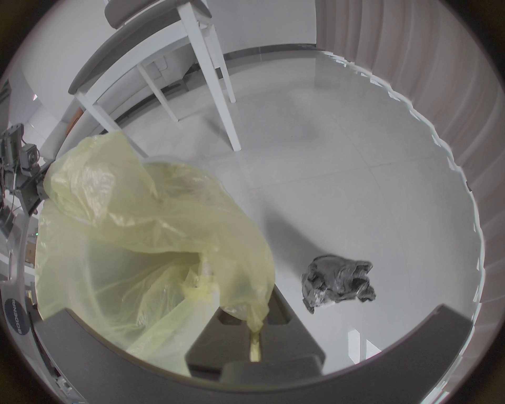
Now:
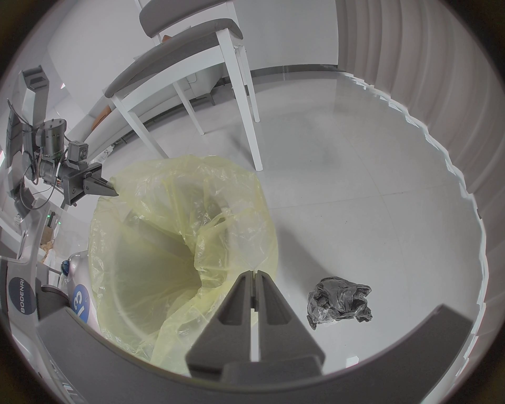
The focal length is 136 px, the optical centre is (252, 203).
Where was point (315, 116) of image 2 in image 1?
[294, 93]
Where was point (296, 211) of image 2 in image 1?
[280, 189]
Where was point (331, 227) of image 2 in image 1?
[318, 203]
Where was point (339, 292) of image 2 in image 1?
[336, 271]
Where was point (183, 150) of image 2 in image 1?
[158, 140]
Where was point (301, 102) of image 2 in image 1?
[278, 81]
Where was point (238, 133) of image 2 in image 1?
[214, 115]
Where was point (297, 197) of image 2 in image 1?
[280, 175]
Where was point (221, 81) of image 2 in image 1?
[194, 67]
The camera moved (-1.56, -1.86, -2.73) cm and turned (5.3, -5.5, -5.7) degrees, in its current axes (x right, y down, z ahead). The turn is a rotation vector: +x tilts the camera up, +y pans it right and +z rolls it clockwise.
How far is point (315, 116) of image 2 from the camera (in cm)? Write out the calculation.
Match in image 1: (294, 93)
Lens distortion: too large to triangulate
Depth ≈ 60.5 cm
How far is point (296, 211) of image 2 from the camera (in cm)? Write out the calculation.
Match in image 1: (280, 189)
Lens distortion: small
With the camera's turn undone = (280, 189) rotated by (-5.3, 5.5, 5.7) degrees = (294, 205)
Shift in y = 205 − 211 = -6 px, too small to triangulate
Depth ≈ 37.9 cm
